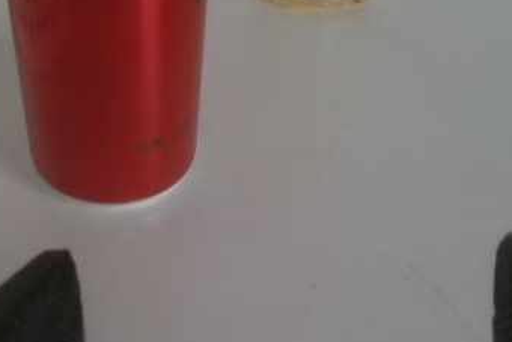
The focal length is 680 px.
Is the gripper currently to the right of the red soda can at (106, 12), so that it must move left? yes
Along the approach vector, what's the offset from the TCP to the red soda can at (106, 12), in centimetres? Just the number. 7.5
